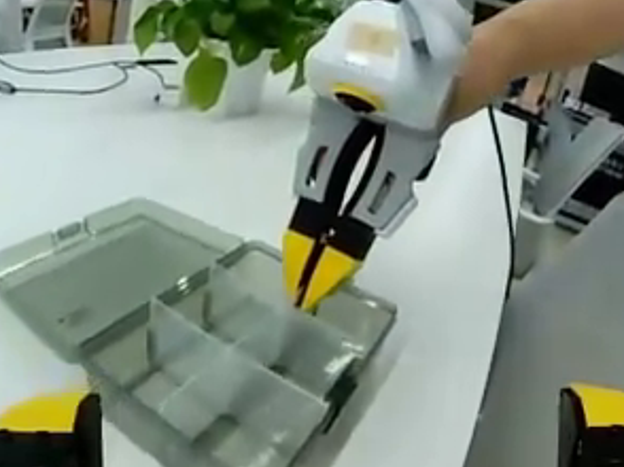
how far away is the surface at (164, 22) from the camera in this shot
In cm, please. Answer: 62.8 cm.
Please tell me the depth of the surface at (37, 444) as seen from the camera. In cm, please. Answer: 7.4 cm.
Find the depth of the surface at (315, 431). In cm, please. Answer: 18.9 cm.
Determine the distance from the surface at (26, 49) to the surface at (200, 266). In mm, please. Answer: 2774 mm.
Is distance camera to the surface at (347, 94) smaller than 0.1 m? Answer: No.
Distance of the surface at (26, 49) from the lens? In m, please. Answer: 2.189 m.
